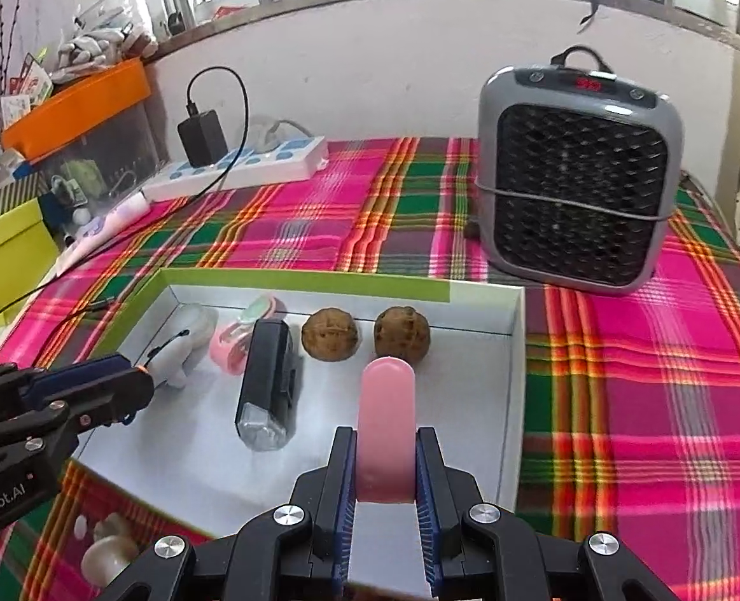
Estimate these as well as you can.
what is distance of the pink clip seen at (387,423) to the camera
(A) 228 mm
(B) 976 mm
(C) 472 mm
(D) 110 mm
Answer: D
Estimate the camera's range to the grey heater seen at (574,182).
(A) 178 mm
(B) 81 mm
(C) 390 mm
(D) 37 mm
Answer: A
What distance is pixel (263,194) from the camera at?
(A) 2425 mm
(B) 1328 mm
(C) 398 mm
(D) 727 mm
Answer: C
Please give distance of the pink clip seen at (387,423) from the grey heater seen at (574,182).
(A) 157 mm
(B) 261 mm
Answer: A
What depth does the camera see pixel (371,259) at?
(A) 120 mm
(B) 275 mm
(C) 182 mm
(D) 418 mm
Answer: B
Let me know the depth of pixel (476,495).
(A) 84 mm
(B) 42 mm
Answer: A
